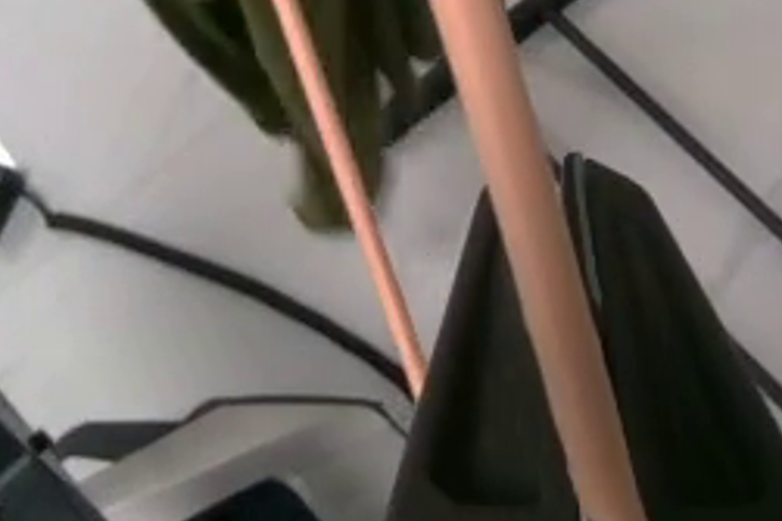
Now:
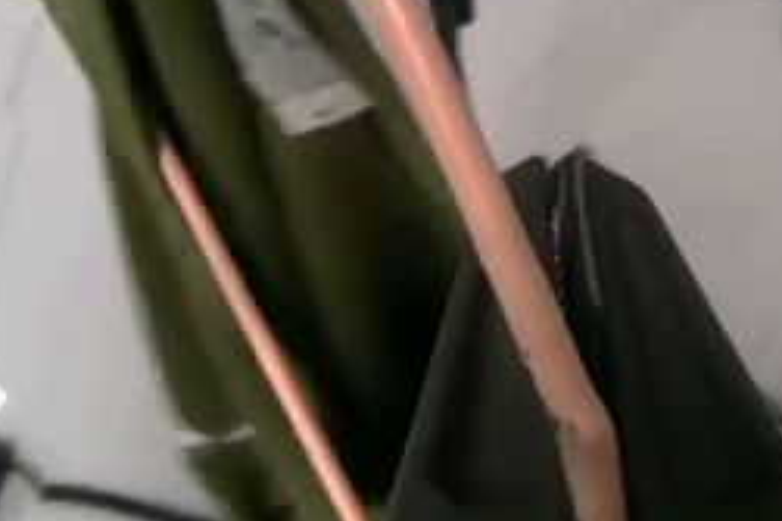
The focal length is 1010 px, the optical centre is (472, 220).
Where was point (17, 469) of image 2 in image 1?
[26, 196]
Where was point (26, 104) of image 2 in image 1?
out of view
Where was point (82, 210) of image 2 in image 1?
out of view
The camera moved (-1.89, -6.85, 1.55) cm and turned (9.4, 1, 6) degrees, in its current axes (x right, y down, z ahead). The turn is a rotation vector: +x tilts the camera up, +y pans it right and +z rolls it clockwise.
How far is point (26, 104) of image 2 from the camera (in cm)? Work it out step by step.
Match in image 1: out of view, so can't triangulate
Depth ≈ 152.8 cm
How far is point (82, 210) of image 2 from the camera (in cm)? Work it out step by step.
Match in image 1: out of view, so can't triangulate
Depth ≈ 141.7 cm
